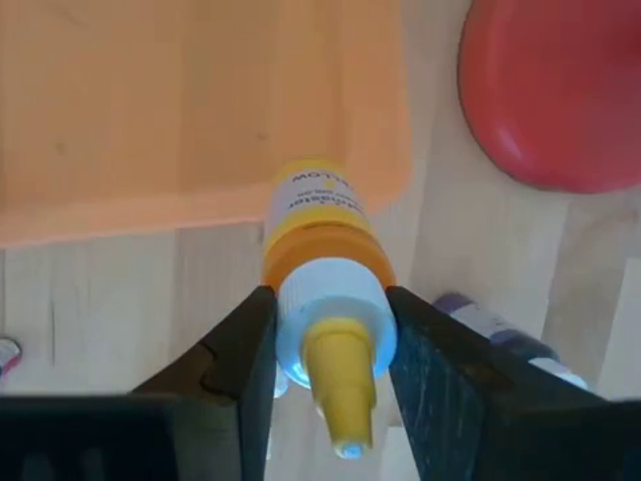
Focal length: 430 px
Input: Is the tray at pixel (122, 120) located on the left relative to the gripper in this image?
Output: Yes
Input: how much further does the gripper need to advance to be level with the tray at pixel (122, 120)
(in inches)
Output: 6 inches
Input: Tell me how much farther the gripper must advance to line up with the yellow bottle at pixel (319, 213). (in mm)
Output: 23 millimetres
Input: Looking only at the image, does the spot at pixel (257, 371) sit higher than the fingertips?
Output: No
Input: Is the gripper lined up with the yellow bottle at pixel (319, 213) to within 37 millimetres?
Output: Yes
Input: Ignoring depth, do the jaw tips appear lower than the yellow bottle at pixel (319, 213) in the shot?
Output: Yes
